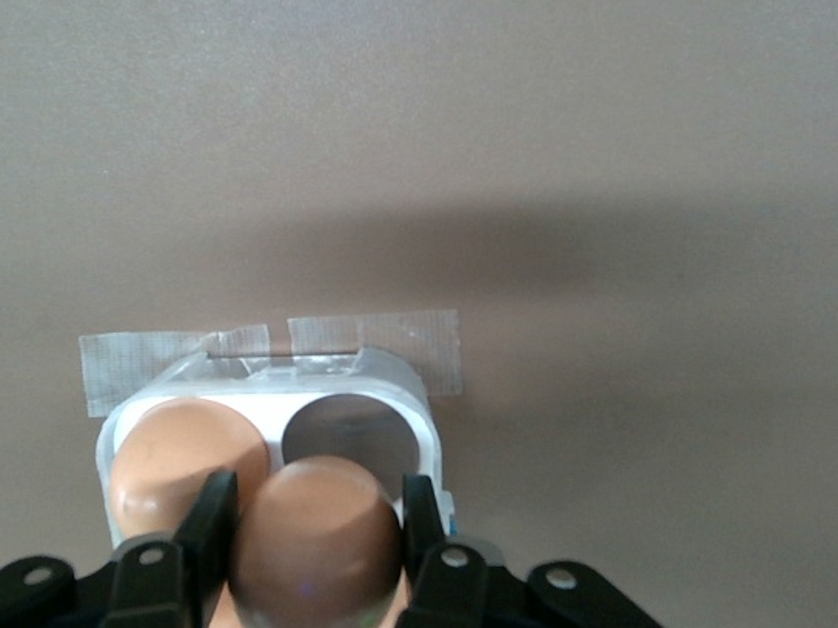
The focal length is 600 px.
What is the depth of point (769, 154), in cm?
18.3
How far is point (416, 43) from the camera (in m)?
0.18
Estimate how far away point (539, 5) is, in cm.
17.6
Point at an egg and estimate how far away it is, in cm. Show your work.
Position in the image: (191, 437)
Endpoints: (109, 488), (259, 433)
Span in pixels = √((259 - 109)² + (488 - 433)²) = 160 px
Physical span ≈ 4.3 cm
Depth = focal length · physical span / span in pixels = 600 · 4.3 / 160 = 16.1 cm
